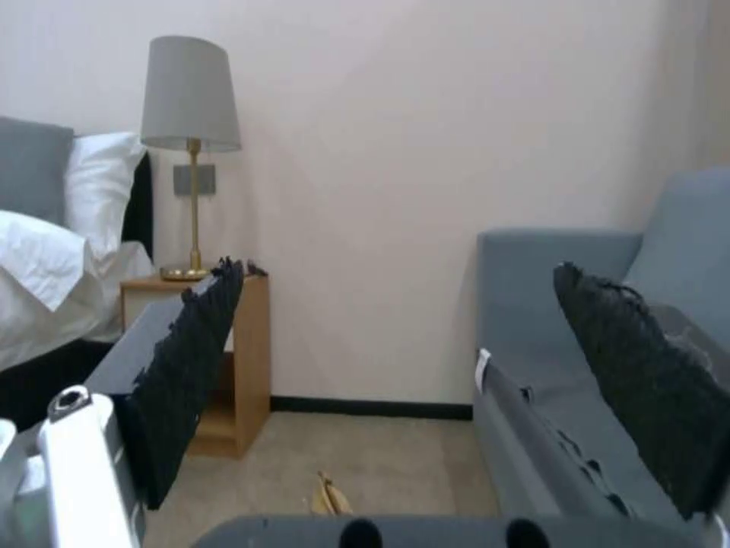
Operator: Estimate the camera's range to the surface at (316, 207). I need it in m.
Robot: Estimated at 1.486 m.
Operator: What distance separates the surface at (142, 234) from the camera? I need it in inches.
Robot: It's roughly 58.7 in from the lens.
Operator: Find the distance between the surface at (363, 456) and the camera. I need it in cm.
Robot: Approximately 125.8 cm.
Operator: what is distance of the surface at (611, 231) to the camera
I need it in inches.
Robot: Close to 48.6 in.
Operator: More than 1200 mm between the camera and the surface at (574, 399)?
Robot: no
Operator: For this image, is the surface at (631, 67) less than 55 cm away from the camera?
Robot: no
